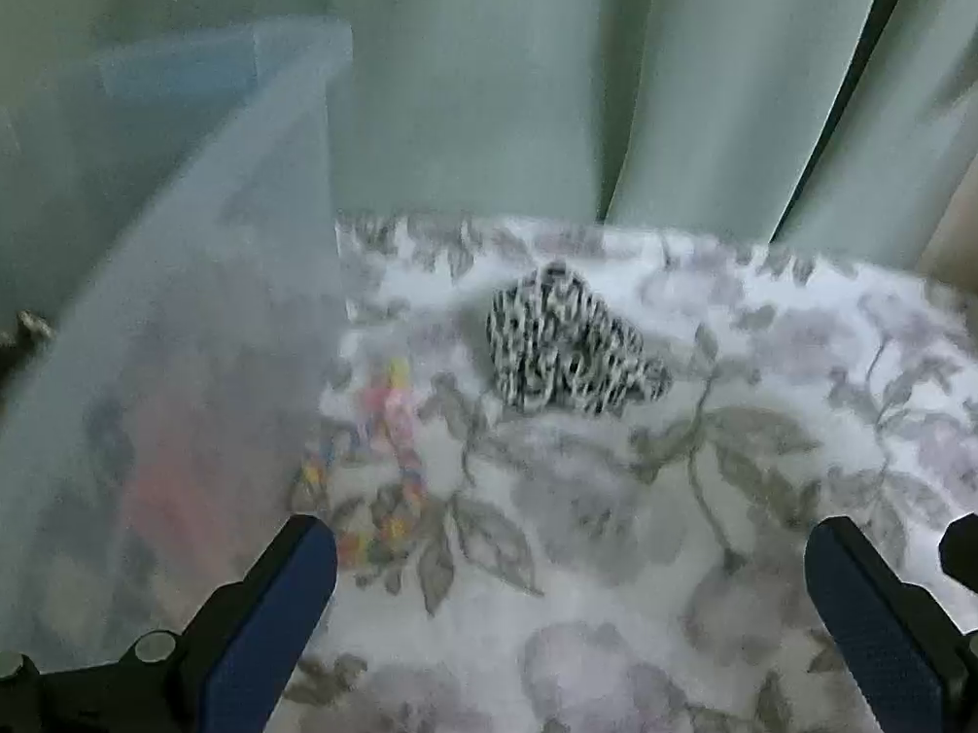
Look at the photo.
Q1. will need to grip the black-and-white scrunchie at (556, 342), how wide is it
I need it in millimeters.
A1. 71

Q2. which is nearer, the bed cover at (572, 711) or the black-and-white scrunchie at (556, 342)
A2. bed cover

